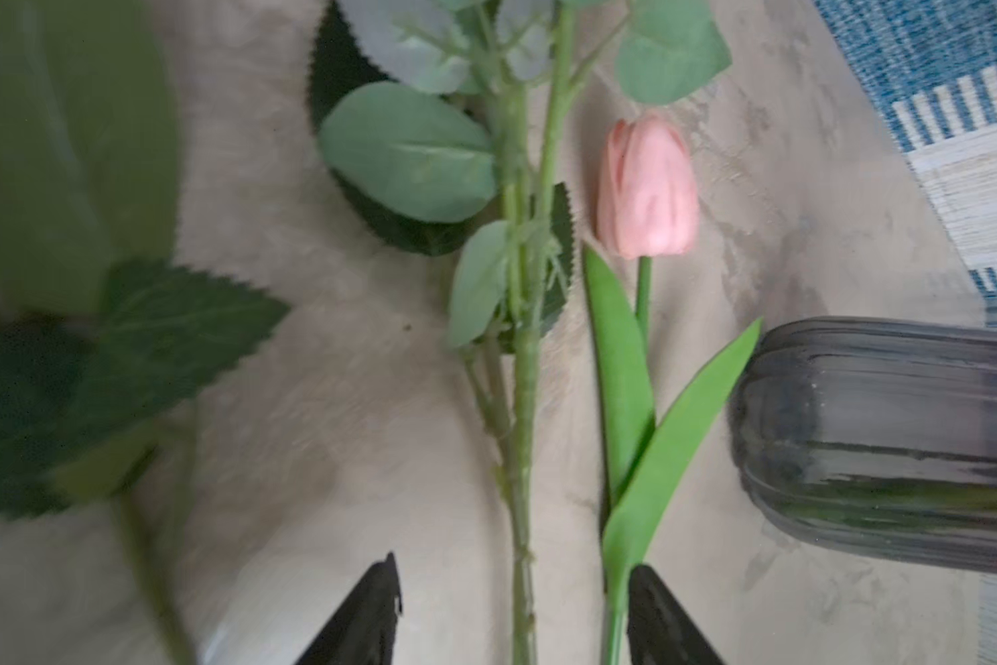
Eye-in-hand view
<question>If we only count the gripper's forward direction, how far is the short pink tulip at (648, 199) from the fingertips?</question>
<answer>~83 millimeters</answer>
<question>right of the claw: the big leaf at (402, 143)? Yes or no?</question>
<answer>no</answer>
<question>How far does the hand need to go straight ahead to be even with the big leaf at (402, 143)?</question>
<answer>~38 millimeters</answer>
<question>Find: distance between gripper tips and the flower stem at (130, 523).</question>
<answer>~78 millimeters</answer>
